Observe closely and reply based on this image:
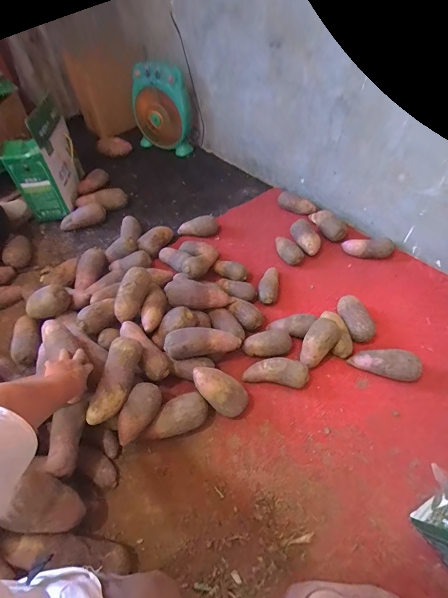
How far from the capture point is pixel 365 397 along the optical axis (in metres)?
0.82

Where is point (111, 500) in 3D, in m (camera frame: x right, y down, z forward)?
(-0.237, 0.424, 0.669)

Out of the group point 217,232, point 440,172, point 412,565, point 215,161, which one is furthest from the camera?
point 215,161

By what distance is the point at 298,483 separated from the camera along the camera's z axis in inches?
27.75

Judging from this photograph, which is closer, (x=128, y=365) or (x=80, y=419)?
(x=80, y=419)

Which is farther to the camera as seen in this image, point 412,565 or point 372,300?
point 372,300

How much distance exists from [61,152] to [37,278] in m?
0.43

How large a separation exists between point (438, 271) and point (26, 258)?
4.321 feet

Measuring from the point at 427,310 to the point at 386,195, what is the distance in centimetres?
38.5

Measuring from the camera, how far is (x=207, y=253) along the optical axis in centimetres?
104.2

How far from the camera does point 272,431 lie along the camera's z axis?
0.78 m

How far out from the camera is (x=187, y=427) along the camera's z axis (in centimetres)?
72.9

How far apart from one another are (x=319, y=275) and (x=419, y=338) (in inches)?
13.43

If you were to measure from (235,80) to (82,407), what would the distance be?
47.29 inches

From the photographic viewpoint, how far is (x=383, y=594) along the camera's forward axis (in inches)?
22.76

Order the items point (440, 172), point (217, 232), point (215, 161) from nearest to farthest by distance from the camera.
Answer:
point (440, 172) → point (217, 232) → point (215, 161)

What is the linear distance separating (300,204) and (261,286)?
0.42 m

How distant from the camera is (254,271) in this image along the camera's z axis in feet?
3.52

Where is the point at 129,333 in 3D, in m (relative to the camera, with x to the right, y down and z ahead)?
(-0.237, 0.086, 0.796)

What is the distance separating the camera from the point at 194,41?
115.7 cm

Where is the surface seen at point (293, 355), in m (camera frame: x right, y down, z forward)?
(0.198, 0.159, 0.904)

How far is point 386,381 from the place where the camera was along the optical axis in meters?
0.83

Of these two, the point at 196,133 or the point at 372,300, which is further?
the point at 196,133
